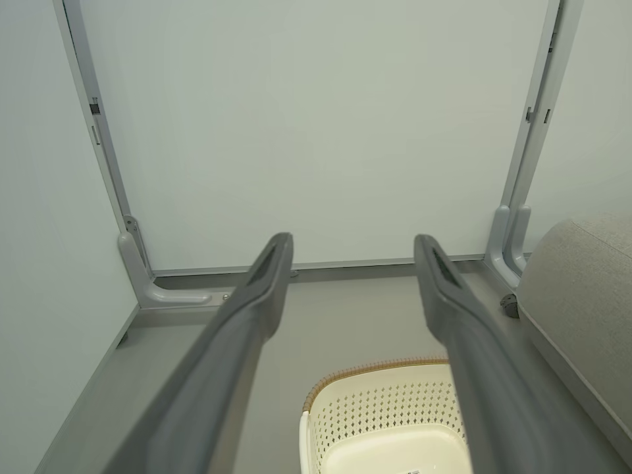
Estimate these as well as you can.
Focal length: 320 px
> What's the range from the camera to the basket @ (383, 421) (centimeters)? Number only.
54.3
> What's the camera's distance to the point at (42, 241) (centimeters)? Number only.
48.1
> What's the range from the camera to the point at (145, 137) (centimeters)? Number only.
70.8
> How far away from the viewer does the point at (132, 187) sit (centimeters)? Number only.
75.9
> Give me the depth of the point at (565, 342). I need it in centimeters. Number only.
53.5
